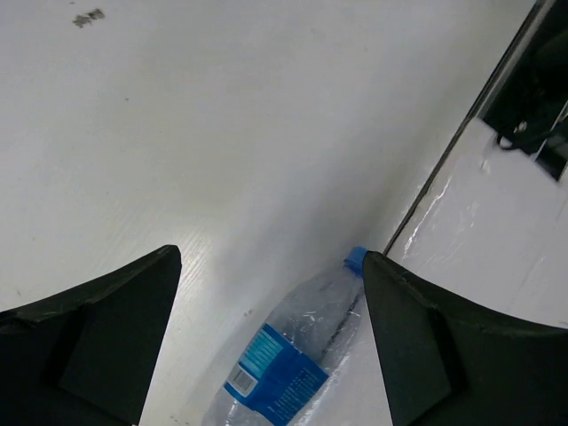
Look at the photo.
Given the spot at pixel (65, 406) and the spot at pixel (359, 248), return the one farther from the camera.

The spot at pixel (359, 248).

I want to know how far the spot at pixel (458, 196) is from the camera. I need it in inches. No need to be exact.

15 inches.

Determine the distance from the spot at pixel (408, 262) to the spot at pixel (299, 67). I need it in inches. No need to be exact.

9 inches.

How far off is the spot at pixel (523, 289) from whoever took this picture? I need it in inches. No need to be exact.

15 inches.

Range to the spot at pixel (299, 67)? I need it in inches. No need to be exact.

15 inches.

